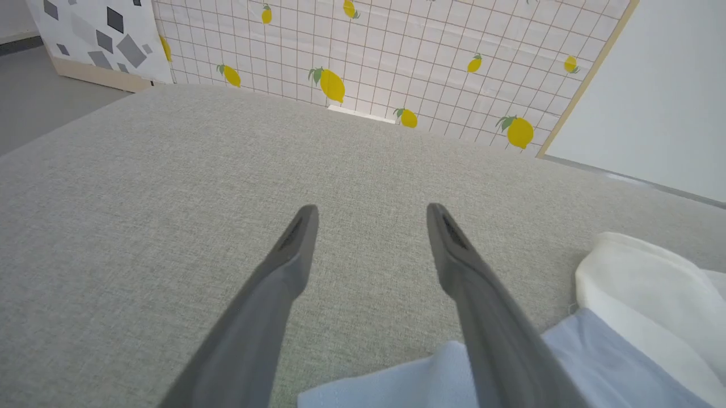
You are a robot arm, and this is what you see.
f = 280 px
Prompt: Between point 345,178 and the lemon-print screen at 397,56, what's the distance?
Response: Estimated: 65.9 cm.

Prompt: Is point 130,301 nearer to the point the photo was taken from than the lemon-print screen at 397,56? Write 1 for yes and 0 for no.
Response: 1

Prompt: Quick one: point 345,178 nearer the lens than point 425,107? Write 1 for yes and 0 for no.
Response: 1

Prompt: which of point 185,34 and point 283,165 does the camera see from farther away
Response: Looks like point 185,34.

Prompt: Range to point 121,217?
Response: I'd say 18.6 cm.

Prompt: what's the real distance point 577,255 to point 121,217
Response: Somewhere around 34.7 cm.

Prompt: Point 577,255: more than 30 cm from the lens or not? Write 1 for yes and 0 for no.
Response: 0

